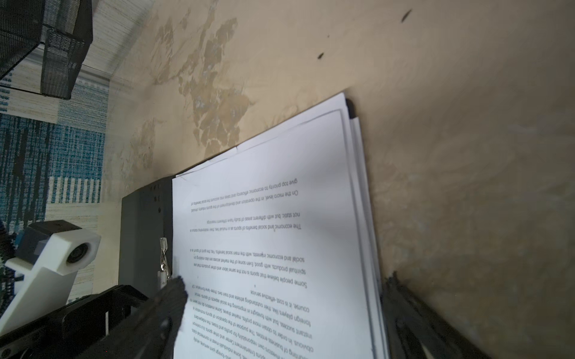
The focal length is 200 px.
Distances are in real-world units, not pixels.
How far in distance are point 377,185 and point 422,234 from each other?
28 mm

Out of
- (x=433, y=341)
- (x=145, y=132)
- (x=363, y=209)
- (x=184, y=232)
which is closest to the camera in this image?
(x=433, y=341)

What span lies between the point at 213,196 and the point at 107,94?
2.481 ft

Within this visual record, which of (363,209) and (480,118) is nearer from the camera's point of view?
(480,118)

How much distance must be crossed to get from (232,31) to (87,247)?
0.812 feet

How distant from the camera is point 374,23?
111mm

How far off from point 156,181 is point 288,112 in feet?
0.800

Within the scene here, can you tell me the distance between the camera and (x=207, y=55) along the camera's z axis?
9.05 inches

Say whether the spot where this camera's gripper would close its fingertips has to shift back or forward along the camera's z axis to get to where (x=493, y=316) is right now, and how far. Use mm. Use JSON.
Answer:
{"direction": "back", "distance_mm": 19}

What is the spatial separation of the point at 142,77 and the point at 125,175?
7.34 inches

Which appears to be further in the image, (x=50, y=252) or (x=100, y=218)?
(x=100, y=218)

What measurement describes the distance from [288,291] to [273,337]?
0.035 m

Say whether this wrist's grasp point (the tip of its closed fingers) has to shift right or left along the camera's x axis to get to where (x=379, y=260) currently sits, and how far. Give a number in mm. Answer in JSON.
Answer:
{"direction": "right", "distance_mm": 49}

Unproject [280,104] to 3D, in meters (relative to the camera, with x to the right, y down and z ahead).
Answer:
(-0.003, -0.051, 0.152)

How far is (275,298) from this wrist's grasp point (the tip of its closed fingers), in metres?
0.054

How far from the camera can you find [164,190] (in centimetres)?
27.0

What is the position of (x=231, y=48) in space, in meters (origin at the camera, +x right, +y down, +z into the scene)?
(-0.052, -0.118, 0.199)

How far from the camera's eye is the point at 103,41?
516mm

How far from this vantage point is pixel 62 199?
57.7cm

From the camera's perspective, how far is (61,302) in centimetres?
20.0

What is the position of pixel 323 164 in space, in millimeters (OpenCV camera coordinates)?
(24, -7, 125)

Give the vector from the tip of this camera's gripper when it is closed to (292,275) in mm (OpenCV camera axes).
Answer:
(6, 10, 39)

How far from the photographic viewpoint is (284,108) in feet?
0.488

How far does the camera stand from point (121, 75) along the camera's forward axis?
1.702 ft

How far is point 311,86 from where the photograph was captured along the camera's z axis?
13.5cm

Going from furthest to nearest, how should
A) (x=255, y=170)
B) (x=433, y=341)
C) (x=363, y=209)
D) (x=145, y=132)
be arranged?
(x=145, y=132), (x=255, y=170), (x=363, y=209), (x=433, y=341)

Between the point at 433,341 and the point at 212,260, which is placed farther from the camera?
the point at 212,260
